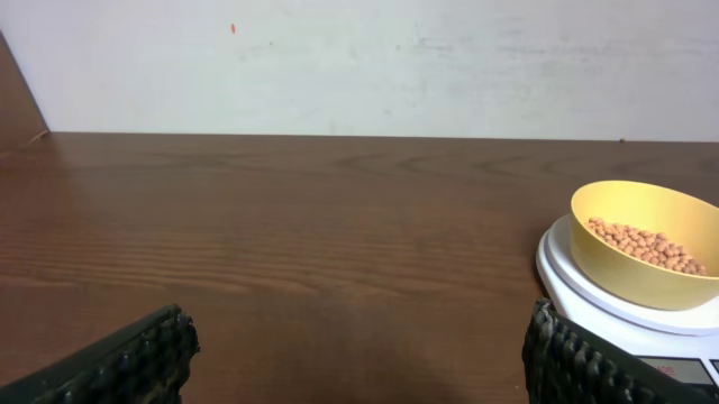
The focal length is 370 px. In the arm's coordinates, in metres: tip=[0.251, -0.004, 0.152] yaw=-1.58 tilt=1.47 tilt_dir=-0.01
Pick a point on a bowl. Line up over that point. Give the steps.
Bowl: at (647, 207)
Where the gripper would land: below the picture
Gap right in the picture: about 0.249 m
Gap up in the picture: about 0.201 m
Picture right, in the arm's axes = (cos(yaw), sin(yaw)) = (cos(-1.58), sin(-1.58)) = (-0.009, -1.000)
Picture up, in the arm's axes = (-sin(yaw), cos(yaw)) = (1.000, -0.009)
Move = gap right * picture right + gap up * picture up = 0.249 * (-0.009, -1.000) + 0.201 * (1.000, -0.009) = (0.199, -0.251) m
Target = tip + move = (0.251, -0.004) + (0.199, -0.251) = (0.450, -0.255) m
Distance to move = sqrt(0.199^2 + (-0.251)^2) = 0.320 m
Lined up before the move (within 0.02 m)? 0.320 >= 0.02, so no
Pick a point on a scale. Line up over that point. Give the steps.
Scale: at (670, 338)
Where the gripper would land: below the picture
Gap right in the picture: about 0.219 m
Gap up in the picture: about 0.102 m
Picture right, in the arm's axes = (cos(yaw), sin(yaw)) = (cos(-1.58), sin(-1.58)) = (-0.009, -1.000)
Picture up, in the arm's axes = (-sin(yaw), cos(yaw)) = (1.000, -0.009)
Move = gap right * picture right + gap up * picture up = 0.219 * (-0.009, -1.000) + 0.102 * (1.000, -0.009) = (0.100, -0.220) m
Target = tip + move = (0.251, -0.004) + (0.100, -0.220) = (0.351, -0.224) m
Distance to move = sqrt(0.100^2 + (-0.220)^2) = 0.242 m
Lined up before the move (within 0.02 m)? 0.242 >= 0.02, so no
